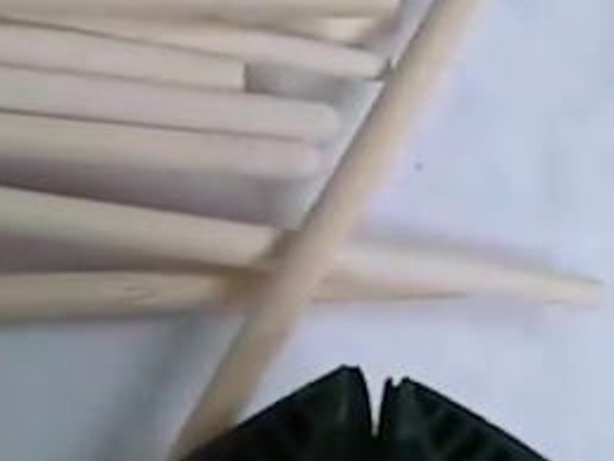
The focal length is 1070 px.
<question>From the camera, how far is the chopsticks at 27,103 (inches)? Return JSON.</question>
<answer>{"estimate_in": 5.6}</answer>
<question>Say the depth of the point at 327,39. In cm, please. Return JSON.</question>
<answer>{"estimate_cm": 15.2}</answer>
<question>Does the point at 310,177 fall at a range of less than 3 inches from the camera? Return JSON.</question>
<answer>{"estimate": false}</answer>
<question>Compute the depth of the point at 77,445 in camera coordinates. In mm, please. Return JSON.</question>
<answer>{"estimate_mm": 144}</answer>
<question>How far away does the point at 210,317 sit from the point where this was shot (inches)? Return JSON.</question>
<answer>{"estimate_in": 5.9}</answer>
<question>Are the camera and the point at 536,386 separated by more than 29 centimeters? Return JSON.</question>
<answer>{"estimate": false}</answer>
